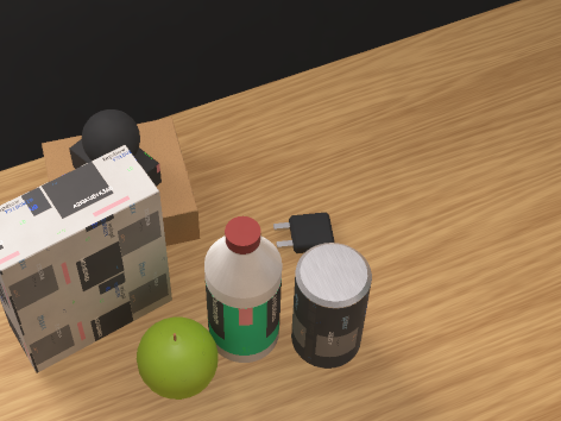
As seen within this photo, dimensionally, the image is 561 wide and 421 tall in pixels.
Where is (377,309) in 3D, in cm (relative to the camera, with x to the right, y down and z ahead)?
(9.4, 9.6, 104.7)

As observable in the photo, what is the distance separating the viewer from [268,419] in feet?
3.21

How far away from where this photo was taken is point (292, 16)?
5.204 feet

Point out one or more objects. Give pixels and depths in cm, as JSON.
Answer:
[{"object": "bottle", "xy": [244, 291], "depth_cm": 90.8}, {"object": "box", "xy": [77, 256], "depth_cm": 89.4}, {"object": "charger", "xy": [306, 231], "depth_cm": 107.9}, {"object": "ball", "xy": [109, 133], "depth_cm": 98.8}]

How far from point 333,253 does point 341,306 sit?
0.05 metres

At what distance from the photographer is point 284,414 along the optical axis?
3.218 feet

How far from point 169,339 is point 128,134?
199 millimetres

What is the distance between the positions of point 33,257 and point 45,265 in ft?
0.07

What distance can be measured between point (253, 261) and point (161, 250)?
0.11 m

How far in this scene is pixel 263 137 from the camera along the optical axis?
3.828 ft

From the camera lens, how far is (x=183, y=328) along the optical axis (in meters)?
0.95

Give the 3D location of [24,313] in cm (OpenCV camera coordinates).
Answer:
(-22.2, 9.0, 91.0)

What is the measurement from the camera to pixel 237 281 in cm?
90.4

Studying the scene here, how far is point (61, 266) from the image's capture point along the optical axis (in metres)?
0.89

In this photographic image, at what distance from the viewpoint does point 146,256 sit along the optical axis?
958 mm
